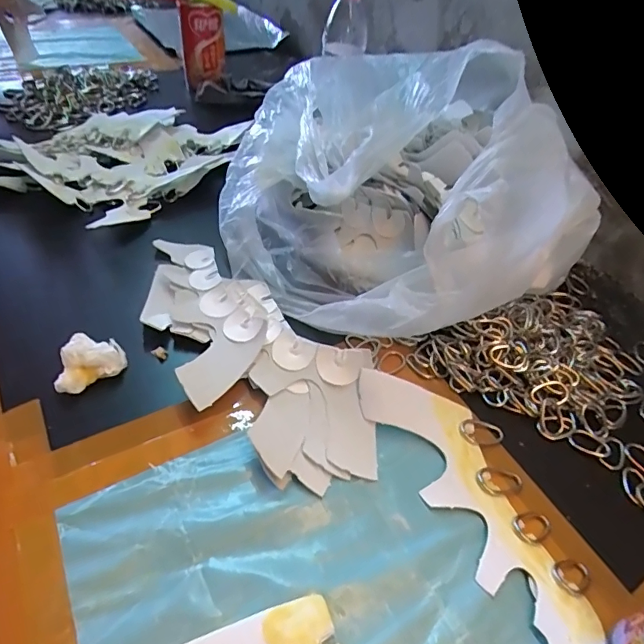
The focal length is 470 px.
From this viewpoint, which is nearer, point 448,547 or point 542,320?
point 448,547

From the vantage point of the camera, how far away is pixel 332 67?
52.3cm

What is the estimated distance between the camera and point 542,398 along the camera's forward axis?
0.37m

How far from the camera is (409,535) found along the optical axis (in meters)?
0.30

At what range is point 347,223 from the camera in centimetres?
49.7

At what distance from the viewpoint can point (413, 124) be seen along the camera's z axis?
0.47 m

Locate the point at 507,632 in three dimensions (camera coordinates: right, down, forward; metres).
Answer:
(0.104, 0.174, 0.261)

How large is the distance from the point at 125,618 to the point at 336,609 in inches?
4.49

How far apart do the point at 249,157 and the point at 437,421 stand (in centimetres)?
32.7

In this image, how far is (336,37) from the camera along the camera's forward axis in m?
0.67

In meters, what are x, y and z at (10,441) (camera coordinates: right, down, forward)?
(-0.209, 0.080, 0.312)

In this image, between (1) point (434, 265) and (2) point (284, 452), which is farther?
(1) point (434, 265)

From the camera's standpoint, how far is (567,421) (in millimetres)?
360

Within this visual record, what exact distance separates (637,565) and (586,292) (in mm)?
273

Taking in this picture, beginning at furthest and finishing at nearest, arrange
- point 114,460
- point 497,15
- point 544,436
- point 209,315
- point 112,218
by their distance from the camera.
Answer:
point 497,15 > point 112,218 > point 209,315 > point 544,436 > point 114,460

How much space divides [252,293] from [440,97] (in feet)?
0.90

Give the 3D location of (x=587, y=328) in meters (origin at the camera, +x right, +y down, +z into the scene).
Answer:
(0.242, 0.006, 0.423)

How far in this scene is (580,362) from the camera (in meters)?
0.39

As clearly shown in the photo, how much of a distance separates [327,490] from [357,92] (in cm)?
41.6

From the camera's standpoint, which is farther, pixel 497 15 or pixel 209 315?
pixel 497 15

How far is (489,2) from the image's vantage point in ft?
1.74

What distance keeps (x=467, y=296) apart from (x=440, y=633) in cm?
22.1

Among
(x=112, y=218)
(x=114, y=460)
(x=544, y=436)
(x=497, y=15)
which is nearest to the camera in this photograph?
(x=114, y=460)
